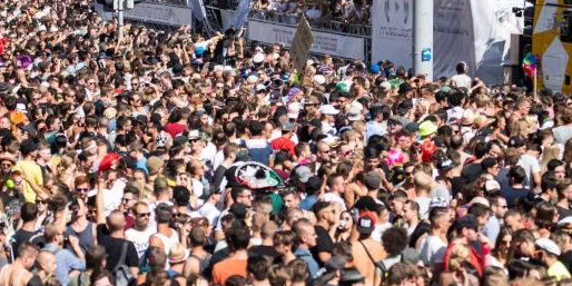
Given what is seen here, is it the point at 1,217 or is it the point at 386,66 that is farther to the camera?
the point at 386,66

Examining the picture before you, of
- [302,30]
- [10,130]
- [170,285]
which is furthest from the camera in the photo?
[302,30]

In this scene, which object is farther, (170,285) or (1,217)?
(1,217)

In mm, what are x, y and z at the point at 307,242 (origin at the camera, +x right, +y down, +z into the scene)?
(140, 638, 10645)

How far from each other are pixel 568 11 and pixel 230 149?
9.74m

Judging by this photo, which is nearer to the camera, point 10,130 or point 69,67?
point 10,130

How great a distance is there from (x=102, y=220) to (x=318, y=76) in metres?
11.8

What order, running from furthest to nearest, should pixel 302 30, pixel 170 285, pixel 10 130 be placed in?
1. pixel 302 30
2. pixel 10 130
3. pixel 170 285

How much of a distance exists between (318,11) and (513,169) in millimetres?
18530

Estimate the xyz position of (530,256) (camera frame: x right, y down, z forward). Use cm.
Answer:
(150, 70, 1018)

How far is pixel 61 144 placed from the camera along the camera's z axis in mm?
16948

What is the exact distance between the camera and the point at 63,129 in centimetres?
1774

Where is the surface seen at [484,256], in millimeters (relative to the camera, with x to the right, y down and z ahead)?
(1260, 720, 10487)

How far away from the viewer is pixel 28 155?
14.6 m

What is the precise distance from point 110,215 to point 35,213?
0.78 metres

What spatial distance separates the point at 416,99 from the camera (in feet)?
63.8

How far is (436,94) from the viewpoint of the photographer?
19.4 metres

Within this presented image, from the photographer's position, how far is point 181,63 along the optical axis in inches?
1094

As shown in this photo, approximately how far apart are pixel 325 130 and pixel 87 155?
8.84 ft

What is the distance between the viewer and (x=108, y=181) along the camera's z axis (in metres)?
13.3

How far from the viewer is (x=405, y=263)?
9465 mm

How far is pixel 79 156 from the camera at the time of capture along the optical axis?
14878 mm

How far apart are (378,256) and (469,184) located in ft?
6.56
